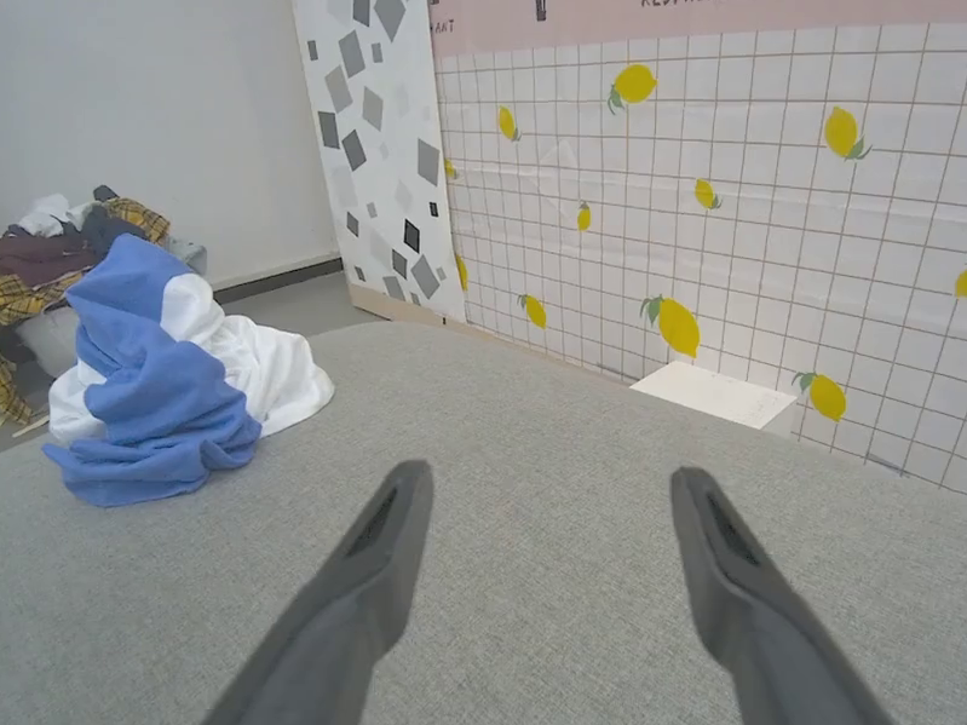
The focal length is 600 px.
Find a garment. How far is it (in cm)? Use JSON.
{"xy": [193, 381], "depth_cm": 36.9}
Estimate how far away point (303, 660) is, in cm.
7.3
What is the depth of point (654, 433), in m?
0.419
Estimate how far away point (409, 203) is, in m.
1.401
